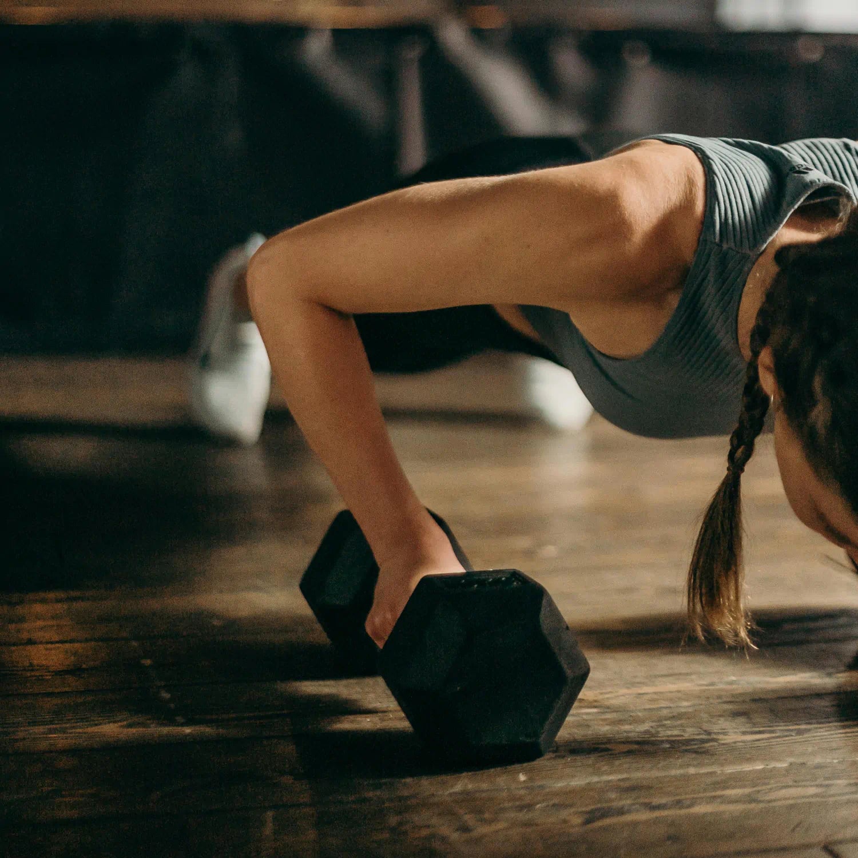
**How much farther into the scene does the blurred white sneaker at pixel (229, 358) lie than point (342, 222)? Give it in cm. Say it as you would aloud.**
Seventy centimetres.

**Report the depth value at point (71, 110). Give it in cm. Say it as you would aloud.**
Two hundred twenty centimetres.

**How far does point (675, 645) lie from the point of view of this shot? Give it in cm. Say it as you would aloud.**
One hundred twelve centimetres.

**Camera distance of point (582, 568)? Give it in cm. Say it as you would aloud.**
One hundred twenty-eight centimetres.

